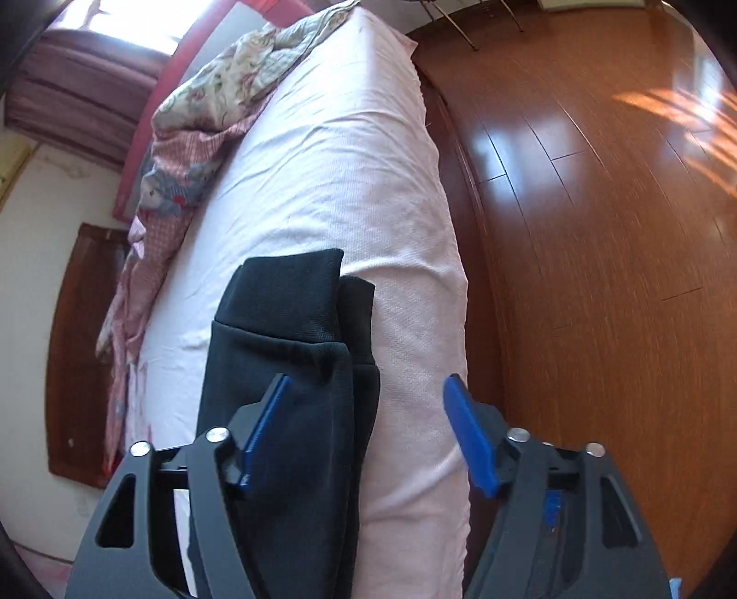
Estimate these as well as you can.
Input: I'd like to know which is nearer the camera: the surface at (373, 405) or the surface at (568, 427). Reply in plain English.
Output: The surface at (373, 405) is closer to the camera.
Input: Say the depth of the surface at (478, 328). A rough figure will do. Reply in plain English.
Output: The camera is 58 cm from the surface at (478, 328).
Input: Which sits further from the lens, the surface at (563, 491) or the surface at (529, 196)? Reply in plain English.
Output: The surface at (529, 196) is more distant.
